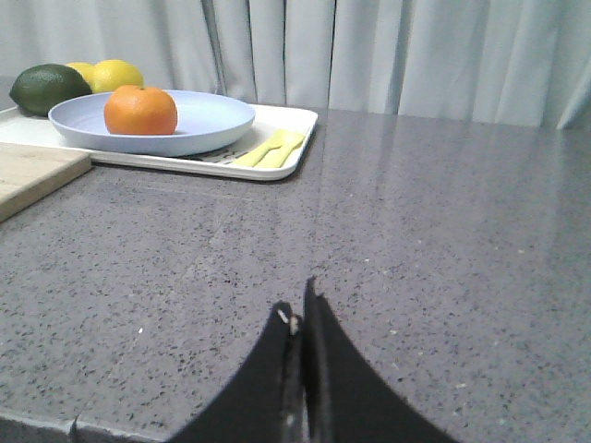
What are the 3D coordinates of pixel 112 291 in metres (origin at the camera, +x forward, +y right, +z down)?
(0.274, -0.108, 0.048)

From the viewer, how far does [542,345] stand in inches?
9.78

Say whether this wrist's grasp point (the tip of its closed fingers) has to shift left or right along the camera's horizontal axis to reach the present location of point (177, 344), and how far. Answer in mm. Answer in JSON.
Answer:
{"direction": "left", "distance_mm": 62}

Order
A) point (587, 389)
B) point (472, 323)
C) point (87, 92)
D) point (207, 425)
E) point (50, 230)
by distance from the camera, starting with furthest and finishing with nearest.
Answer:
point (87, 92) → point (50, 230) → point (472, 323) → point (587, 389) → point (207, 425)

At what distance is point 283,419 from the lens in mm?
67

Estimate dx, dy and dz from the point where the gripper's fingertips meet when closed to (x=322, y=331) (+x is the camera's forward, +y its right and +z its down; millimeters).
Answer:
(-22, 3, -7)

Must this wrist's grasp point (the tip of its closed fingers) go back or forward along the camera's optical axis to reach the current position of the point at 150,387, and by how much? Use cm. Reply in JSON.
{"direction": "forward", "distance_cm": 9.3}

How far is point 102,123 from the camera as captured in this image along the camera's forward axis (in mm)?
560

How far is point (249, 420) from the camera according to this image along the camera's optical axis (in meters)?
0.07

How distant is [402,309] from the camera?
0.888 feet

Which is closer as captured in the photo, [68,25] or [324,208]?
[324,208]

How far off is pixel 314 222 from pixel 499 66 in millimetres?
469

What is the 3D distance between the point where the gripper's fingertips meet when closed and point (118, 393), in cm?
13.1

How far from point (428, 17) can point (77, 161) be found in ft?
1.66

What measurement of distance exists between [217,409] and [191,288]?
0.22 metres

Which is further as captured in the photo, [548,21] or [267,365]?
[548,21]

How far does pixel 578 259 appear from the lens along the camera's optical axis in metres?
0.34

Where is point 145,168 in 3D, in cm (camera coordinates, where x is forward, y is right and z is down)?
(45.9, -14.8, -4.3)

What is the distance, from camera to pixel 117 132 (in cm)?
46.7

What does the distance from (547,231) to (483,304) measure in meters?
0.14

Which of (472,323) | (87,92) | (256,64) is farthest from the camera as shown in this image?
(256,64)

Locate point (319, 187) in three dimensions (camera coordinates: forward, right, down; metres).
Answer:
(0.435, 0.026, -0.022)

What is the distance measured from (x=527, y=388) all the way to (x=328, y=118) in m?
0.52

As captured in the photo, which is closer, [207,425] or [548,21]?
[207,425]

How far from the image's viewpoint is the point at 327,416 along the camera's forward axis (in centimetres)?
6.7

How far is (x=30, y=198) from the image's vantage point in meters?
0.37

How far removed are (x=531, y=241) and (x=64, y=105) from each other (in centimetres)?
50.0
